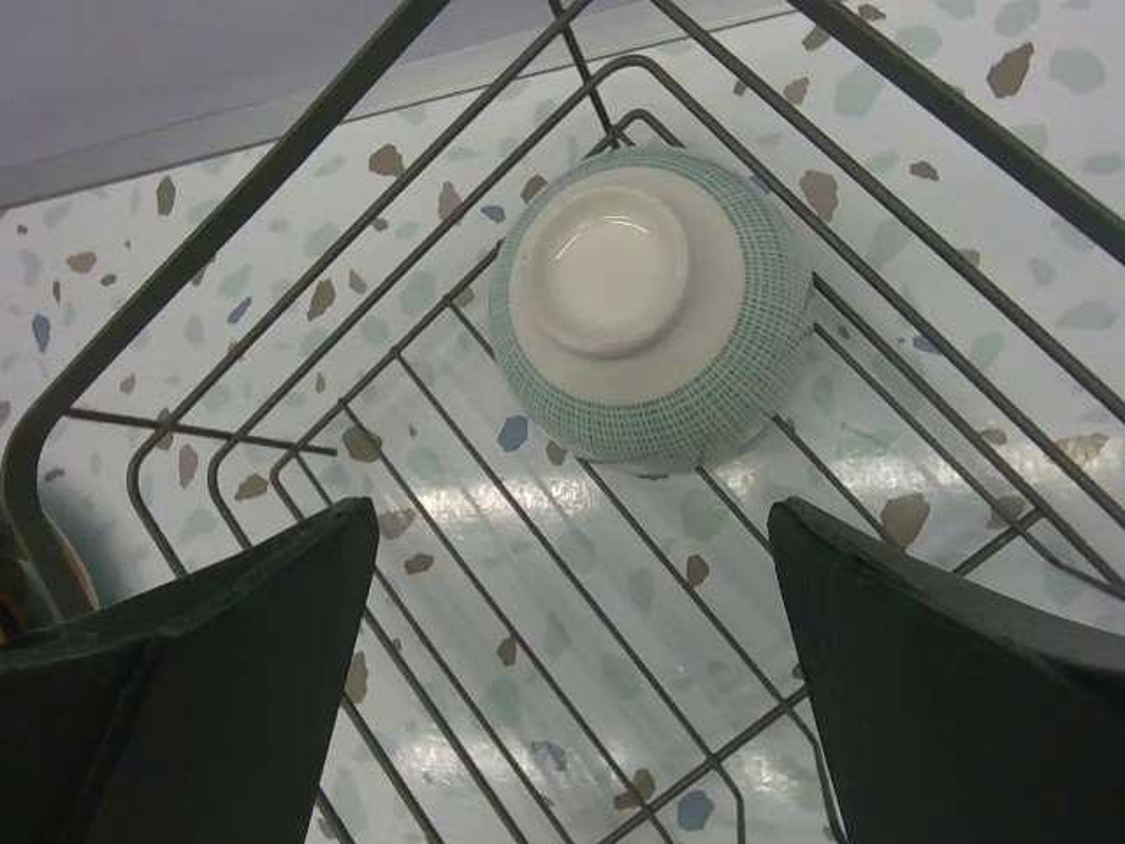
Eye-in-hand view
Query: When the dish rack near (143, 303) is dragged toward the photo's centre, which side of it trails, left or right?
(A) left (B) right
Result: A
Query: What sign is the dish rack near (143, 303)'s horizontal offset from centre if leftward counts as positive, positive or negative?
(A) negative (B) positive
Result: B
